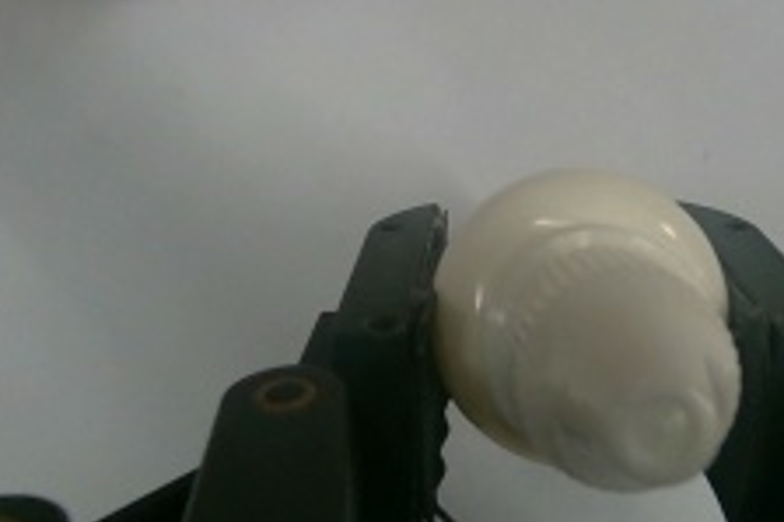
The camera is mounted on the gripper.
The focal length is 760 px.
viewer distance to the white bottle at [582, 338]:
0.072m.
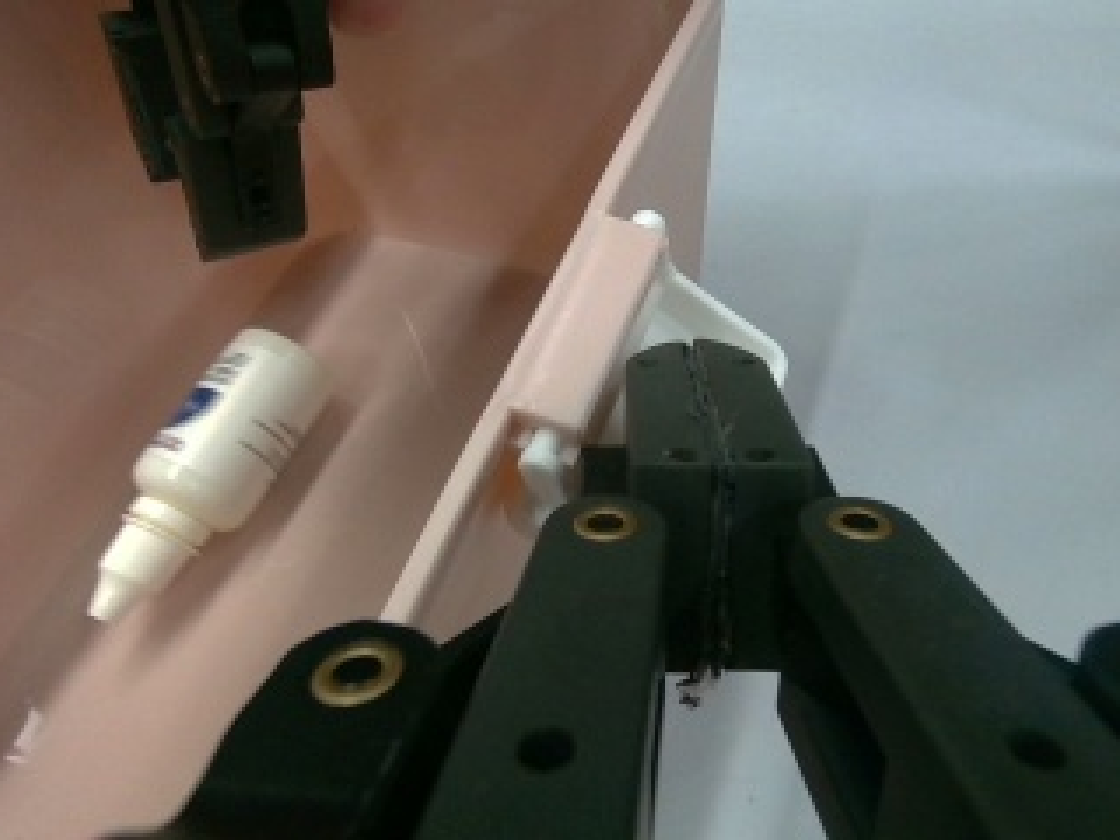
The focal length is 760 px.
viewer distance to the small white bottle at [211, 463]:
0.200m.
